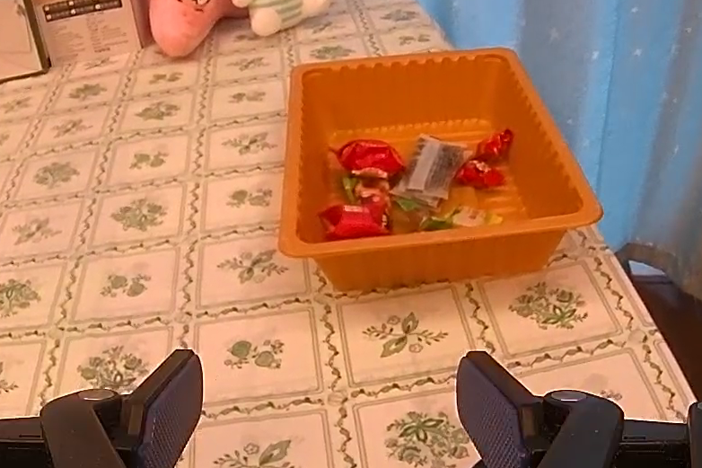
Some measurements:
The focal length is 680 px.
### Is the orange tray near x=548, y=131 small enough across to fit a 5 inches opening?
no

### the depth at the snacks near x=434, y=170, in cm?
55.5 centimeters

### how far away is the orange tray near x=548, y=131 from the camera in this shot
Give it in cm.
51.2 centimeters

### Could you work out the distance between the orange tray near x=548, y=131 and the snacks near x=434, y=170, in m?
0.101 meters

